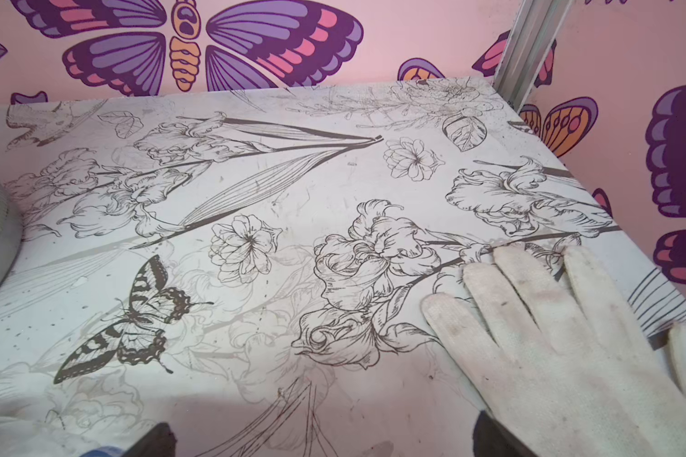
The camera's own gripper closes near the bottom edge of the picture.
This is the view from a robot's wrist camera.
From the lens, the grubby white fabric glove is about 0.150 m away.
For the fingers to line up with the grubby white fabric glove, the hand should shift 0.164 m to the right.
